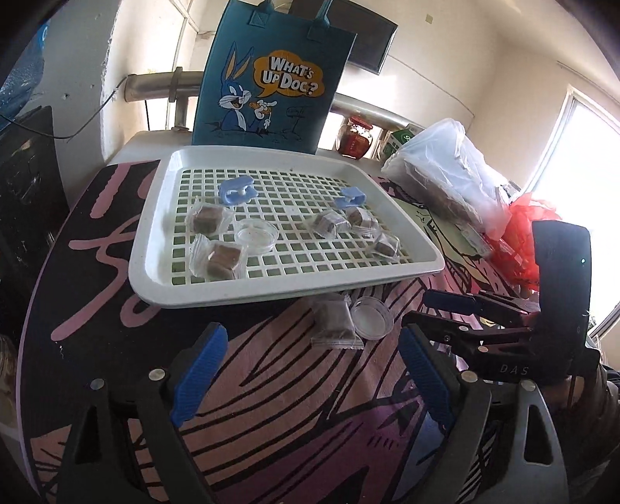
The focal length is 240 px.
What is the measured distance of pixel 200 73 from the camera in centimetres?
33.8

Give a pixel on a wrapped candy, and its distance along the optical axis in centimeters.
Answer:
[335, 320], 17.7 centimeters

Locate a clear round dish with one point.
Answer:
(371,318)

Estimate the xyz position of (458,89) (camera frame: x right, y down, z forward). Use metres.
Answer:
(1.436, -1.674, 1.545)

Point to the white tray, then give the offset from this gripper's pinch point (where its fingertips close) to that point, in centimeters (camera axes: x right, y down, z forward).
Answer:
[163,267], offset (-11.9, -2.9, 3.4)

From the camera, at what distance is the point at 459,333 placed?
13.4 cm

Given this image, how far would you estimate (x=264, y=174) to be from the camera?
1.054 ft

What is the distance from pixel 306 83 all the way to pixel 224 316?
0.432 metres

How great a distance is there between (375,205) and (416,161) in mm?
235

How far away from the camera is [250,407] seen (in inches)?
5.01

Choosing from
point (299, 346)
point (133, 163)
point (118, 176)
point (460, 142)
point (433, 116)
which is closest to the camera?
point (299, 346)

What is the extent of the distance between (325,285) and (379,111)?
60.4cm

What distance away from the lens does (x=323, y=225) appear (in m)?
0.246

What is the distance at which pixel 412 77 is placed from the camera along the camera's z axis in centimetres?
139.9

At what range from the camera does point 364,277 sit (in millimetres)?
189

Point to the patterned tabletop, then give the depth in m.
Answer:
(271,419), 0.125 m

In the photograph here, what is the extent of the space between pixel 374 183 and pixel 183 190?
0.282 meters

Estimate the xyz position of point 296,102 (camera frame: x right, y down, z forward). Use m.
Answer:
(-0.030, -0.306, 0.388)

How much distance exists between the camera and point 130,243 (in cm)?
17.9

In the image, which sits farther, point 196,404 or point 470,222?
point 470,222

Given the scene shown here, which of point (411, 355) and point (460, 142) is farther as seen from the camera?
point (460, 142)
